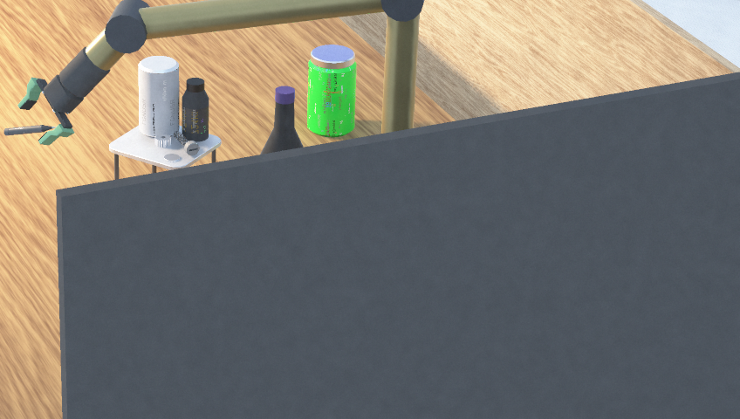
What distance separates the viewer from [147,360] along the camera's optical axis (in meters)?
3.032

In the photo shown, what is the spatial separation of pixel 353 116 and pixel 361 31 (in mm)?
987

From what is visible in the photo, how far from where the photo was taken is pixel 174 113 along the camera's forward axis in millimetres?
3983

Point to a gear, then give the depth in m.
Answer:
(163,140), 3.960 m

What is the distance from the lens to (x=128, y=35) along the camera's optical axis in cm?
334.7

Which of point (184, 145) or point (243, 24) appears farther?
point (184, 145)

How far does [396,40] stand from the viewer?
10.871ft

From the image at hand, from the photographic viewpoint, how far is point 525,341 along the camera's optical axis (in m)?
3.287

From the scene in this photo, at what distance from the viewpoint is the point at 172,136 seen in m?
4.001

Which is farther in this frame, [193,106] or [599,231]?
[193,106]

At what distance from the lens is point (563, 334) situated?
10.861 ft

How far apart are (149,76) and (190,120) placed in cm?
9.9

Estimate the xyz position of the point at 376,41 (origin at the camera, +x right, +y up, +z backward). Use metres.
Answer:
(0.014, 0.356, -5.160)

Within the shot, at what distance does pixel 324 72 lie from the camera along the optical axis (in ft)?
13.754

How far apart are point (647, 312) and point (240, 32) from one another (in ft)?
4.969

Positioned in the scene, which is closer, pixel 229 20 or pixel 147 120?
pixel 229 20

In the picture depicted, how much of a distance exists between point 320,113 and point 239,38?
1.492 ft

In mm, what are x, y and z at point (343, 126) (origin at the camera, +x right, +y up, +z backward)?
(-46, 145, -4243)

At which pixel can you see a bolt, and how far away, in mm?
(188, 144), 3930 mm
